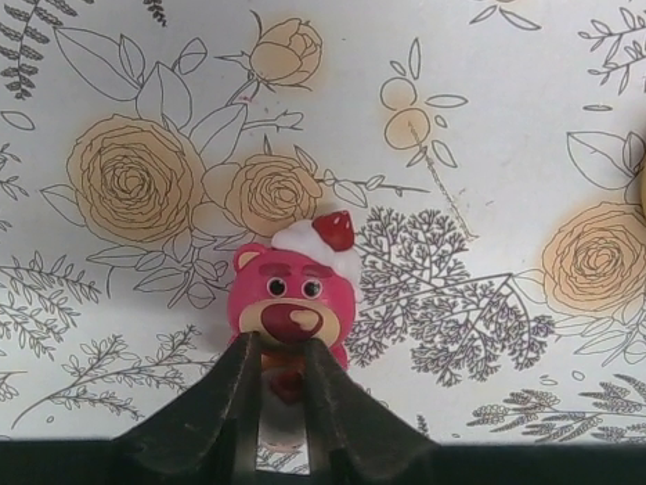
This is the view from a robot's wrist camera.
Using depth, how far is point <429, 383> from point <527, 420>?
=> Approx. 4.3 cm.
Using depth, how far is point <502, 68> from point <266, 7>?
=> Approx. 6.4 cm.
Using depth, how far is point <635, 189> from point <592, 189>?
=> Approx. 1.3 cm.
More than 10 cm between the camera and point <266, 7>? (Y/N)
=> Y.
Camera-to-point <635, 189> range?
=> Approx. 16.7 cm.
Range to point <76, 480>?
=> Approx. 3.1 cm.
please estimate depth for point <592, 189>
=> Approx. 16.7 cm.
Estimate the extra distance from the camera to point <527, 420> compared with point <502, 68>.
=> Approx. 5.4 cm.
